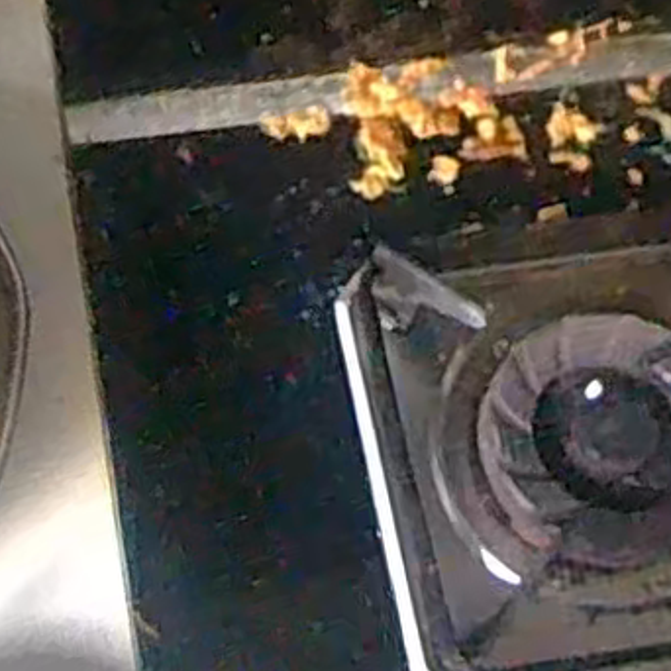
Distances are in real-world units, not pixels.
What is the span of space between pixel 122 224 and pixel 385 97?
0.516 ft

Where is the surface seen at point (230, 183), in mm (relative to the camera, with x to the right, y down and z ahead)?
(-56, -80, 623)

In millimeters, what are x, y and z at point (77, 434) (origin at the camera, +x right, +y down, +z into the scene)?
(-124, 47, 557)

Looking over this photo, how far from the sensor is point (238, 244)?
61.3 centimetres

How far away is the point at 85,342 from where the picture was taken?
57.5 centimetres

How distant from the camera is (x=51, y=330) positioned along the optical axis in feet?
1.879

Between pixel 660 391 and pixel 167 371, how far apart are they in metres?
0.237

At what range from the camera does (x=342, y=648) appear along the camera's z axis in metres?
0.535

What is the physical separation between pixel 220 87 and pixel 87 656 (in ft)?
1.015

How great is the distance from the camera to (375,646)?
53.7 cm

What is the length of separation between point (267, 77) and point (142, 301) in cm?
14.5

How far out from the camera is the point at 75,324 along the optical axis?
578 millimetres

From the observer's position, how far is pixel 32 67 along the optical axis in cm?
65.2

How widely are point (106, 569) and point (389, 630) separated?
13.4 centimetres

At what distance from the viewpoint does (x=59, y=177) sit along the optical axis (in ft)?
2.025

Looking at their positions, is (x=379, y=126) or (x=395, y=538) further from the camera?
(x=379, y=126)

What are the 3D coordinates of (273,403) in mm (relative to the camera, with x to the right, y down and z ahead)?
(-31, 34, 584)

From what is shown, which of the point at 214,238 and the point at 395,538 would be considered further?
the point at 214,238

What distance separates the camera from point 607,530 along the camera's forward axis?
0.560 meters

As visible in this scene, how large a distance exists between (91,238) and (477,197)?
20.4 centimetres

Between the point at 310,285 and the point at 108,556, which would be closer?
the point at 108,556
